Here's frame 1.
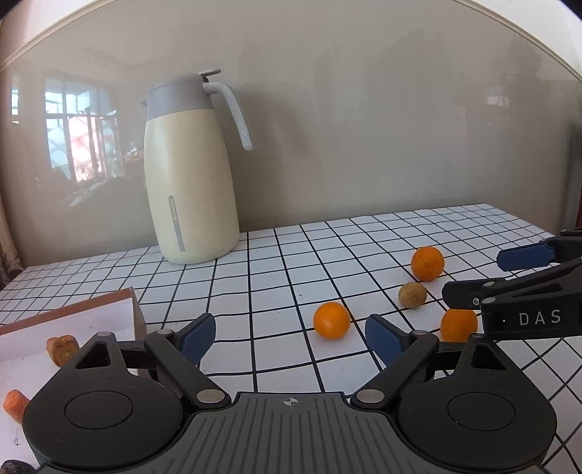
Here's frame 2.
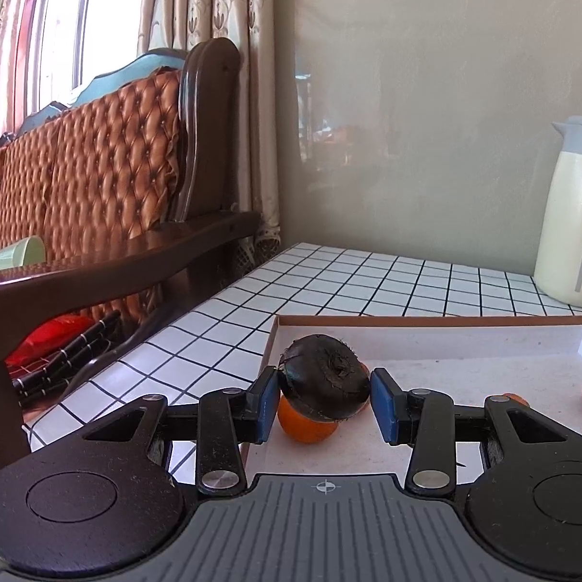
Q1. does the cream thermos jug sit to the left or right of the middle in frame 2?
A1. right

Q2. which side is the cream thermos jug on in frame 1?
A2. left

